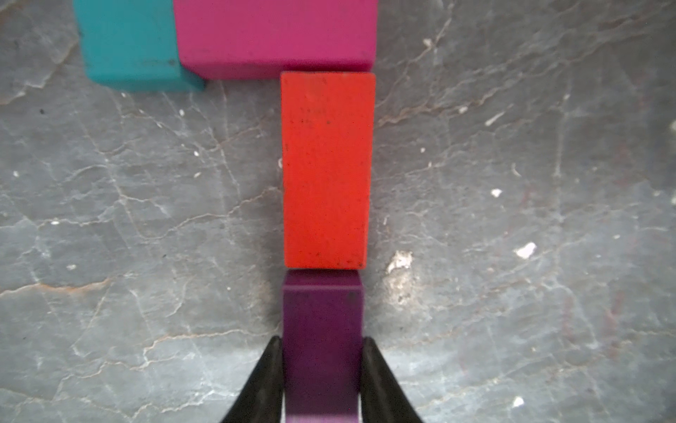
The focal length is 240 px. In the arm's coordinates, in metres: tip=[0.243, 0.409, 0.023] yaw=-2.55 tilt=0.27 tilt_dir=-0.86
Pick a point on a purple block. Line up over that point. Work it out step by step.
Purple block: pixel (321, 322)
Spot straight below the gripper: (329, 347)
Gap right in the image: about -0.002 m
Gap up in the image: about 0.018 m
Image right, in the arm's axes = (cos(yaw), sin(yaw)) = (cos(-2.55), sin(-2.55)) = (-0.830, -0.558)
Image up, in the arm's axes = (-sin(yaw), cos(yaw)) = (0.558, -0.830)
Move = gap right * image right + gap up * image up = -0.002 * (-0.830, -0.558) + 0.018 * (0.558, -0.830) = (0.012, -0.014) m
New position = tip + move = (0.243, 0.409) + (0.012, -0.014) = (0.255, 0.395) m
Distance to move = sqrt(0.012^2 + (-0.014)^2) = 0.018 m
Lined up before moving (within 0.02 m)? 0.018 < 0.02, so yes
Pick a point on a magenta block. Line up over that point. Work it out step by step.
Magenta block: pixel (274, 36)
Spot straight below the gripper: (329, 347)
Gap right in the image: about -0.018 m
Gap up in the image: about 0.102 m
Image right, in the arm's axes = (cos(yaw), sin(yaw)) = (cos(-2.55), sin(-2.55)) = (-0.830, -0.558)
Image up, in the arm's axes = (-sin(yaw), cos(yaw)) = (0.558, -0.830)
Move = gap right * image right + gap up * image up = -0.018 * (-0.830, -0.558) + 0.102 * (0.558, -0.830) = (0.072, -0.075) m
New position = tip + move = (0.243, 0.409) + (0.072, -0.075) = (0.315, 0.334) m
Distance to move = sqrt(0.072^2 + (-0.075)^2) = 0.104 m
Lined up before moving (within 0.02 m)? 0.104 >= 0.02, so no
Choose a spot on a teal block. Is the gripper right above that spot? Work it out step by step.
Teal block: pixel (128, 44)
Spot straight below the gripper: (329, 347)
Gap right in the image: about -0.062 m
Gap up in the image: about 0.101 m
Image right, in the arm's axes = (cos(yaw), sin(yaw)) = (cos(-2.55), sin(-2.55)) = (-0.830, -0.558)
Image up, in the arm's axes = (-sin(yaw), cos(yaw)) = (0.558, -0.830)
Move = gap right * image right + gap up * image up = -0.062 * (-0.830, -0.558) + 0.101 * (0.558, -0.830) = (0.108, -0.049) m
New position = tip + move = (0.243, 0.409) + (0.108, -0.049) = (0.351, 0.360) m
Distance to move = sqrt(0.108^2 + (-0.049)^2) = 0.119 m
Lined up (within 0.02 m)? 0.119 >= 0.02, so no
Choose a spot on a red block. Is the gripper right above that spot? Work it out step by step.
Red block: pixel (325, 168)
Spot straight below the gripper: (329, 347)
Gap right in the image: about -0.002 m
Gap up in the image: about 0.067 m
Image right, in the arm's axes = (cos(yaw), sin(yaw)) = (cos(-2.55), sin(-2.55)) = (-0.830, -0.558)
Image up, in the arm's axes = (-sin(yaw), cos(yaw)) = (0.558, -0.830)
Move = gap right * image right + gap up * image up = -0.002 * (-0.830, -0.558) + 0.067 * (0.558, -0.830) = (0.039, -0.054) m
New position = tip + move = (0.243, 0.409) + (0.039, -0.054) = (0.282, 0.355) m
Distance to move = sqrt(0.039^2 + (-0.054)^2) = 0.067 m
Lined up (within 0.02 m)? 0.067 >= 0.02, so no
